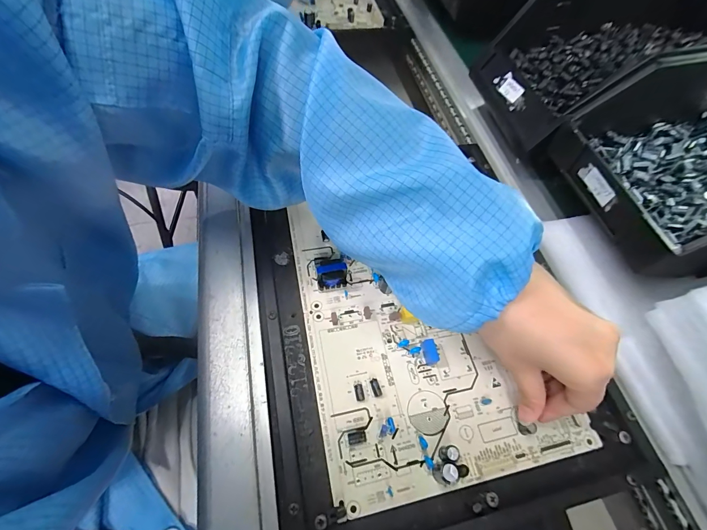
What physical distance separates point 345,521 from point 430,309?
5.72 inches

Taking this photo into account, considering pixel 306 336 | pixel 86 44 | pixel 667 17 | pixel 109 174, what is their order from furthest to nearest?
pixel 667 17 → pixel 306 336 → pixel 109 174 → pixel 86 44

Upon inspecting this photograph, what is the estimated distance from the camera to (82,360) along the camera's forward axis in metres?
0.20

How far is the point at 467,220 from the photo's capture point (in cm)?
18.0

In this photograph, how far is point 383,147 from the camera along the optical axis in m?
0.20

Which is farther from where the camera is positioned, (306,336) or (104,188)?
(306,336)

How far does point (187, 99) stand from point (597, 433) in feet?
1.18

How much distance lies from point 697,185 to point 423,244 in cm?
28.3

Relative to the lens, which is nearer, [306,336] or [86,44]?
[86,44]

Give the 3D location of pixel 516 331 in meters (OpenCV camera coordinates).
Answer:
(0.094, 0.038, 0.192)

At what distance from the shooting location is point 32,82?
0.496 ft

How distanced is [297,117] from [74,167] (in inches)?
4.89

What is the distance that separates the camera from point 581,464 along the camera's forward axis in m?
0.23

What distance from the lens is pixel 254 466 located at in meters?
0.22

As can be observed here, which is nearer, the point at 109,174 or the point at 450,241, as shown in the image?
the point at 450,241

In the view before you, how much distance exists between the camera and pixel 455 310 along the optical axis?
19.0cm

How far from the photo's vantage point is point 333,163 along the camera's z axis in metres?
0.20

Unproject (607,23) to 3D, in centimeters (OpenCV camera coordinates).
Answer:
(26.9, -25.6, 35.3)

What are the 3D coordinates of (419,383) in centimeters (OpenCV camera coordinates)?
(5.1, 9.1, 25.8)

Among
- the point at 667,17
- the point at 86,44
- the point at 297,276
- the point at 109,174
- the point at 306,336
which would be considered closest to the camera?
the point at 86,44

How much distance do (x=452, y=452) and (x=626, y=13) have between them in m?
0.46

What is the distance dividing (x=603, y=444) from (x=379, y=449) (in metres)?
0.16

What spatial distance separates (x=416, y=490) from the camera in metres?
0.22
